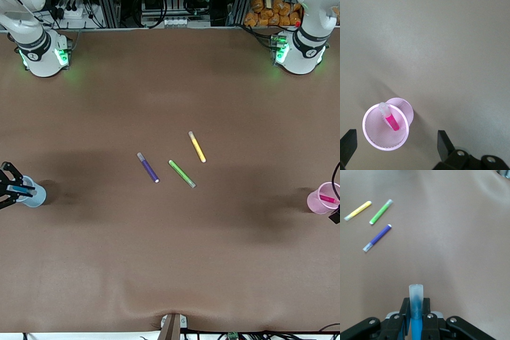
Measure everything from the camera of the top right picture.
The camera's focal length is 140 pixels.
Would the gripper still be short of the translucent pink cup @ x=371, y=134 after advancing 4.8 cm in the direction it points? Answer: Yes.
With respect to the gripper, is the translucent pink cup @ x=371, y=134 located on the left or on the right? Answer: Left.
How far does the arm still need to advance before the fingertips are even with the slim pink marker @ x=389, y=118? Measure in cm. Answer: 10.3 cm.
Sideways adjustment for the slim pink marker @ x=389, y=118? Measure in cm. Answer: Left: 2.1 cm.
